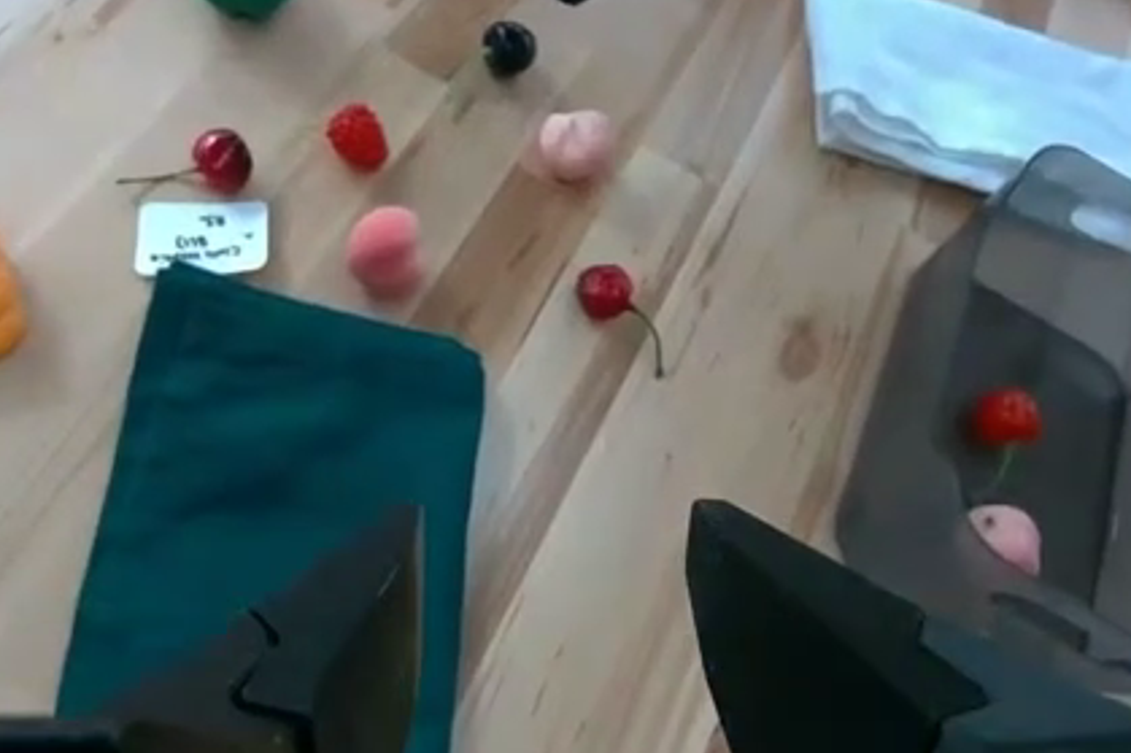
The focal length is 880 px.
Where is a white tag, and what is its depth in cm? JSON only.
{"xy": [211, 236], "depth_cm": 34.4}
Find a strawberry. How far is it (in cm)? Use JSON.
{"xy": [357, 130], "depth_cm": 36.2}
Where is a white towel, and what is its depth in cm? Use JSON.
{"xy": [951, 90], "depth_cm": 47.3}
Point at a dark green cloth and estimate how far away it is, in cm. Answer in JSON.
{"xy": [303, 408], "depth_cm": 31.7}
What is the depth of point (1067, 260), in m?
0.409
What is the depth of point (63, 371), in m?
0.313
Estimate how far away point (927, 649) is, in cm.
6.8
